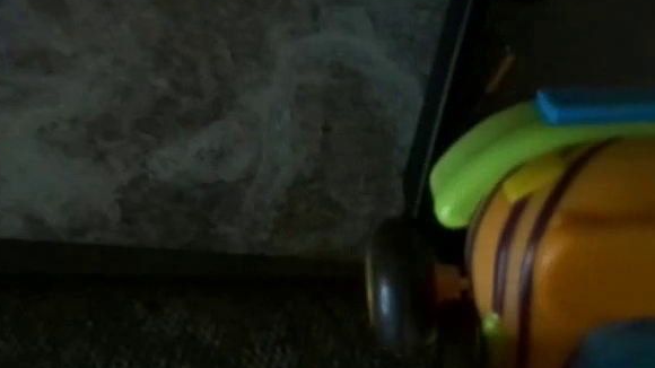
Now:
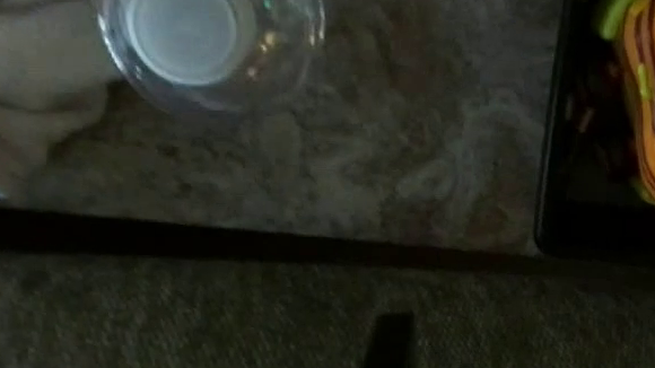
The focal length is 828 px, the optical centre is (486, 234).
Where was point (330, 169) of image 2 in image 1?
[17, 131]
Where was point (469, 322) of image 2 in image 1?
out of view
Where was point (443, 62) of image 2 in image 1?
out of view
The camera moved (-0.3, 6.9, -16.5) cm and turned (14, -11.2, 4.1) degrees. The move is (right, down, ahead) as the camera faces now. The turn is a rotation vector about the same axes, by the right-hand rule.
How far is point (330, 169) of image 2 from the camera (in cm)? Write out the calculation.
Same point in image 1: (17, 131)
Lens distortion: small
Without the rotation = (17, 131) rotated by (-14, 11.2, -4.1) degrees = (212, 361)
Shift in y = 361 − 169 = 192 px
Pixels from centre = 361 − 234 = 127 px
Depth = (focal length × move down − pixels from centre × move ahead) / shift = (828 × 6.9 − 127 × (-16.5)) / 192 = (5713.2 − (-2095.5)) / 192 = 7808.7 / 192 = 40.7 cm
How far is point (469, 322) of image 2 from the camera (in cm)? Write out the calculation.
Same point in image 1: out of view, so can't triangulate
Estimated depth ≈ 35.9 cm
